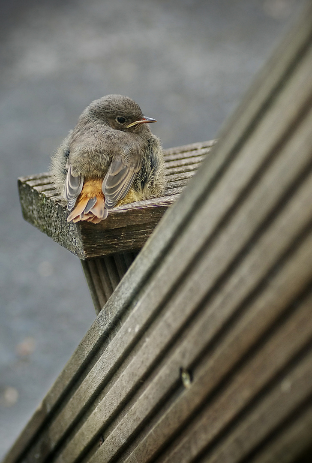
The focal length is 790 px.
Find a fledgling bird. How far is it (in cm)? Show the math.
Position in the image: (108, 160)
Endpoints: (72, 220), (139, 107)
Span in the image = sqrt((139 - 72)^2 + (220 - 107)^2) = 131 px
True span: about 8.2 cm
Distance = focal length * true span / span in the image = 790 * 8.2 / 131 = 49.5 cm
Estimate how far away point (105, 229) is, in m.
0.415
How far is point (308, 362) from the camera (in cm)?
30.3
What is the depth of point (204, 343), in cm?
32.8
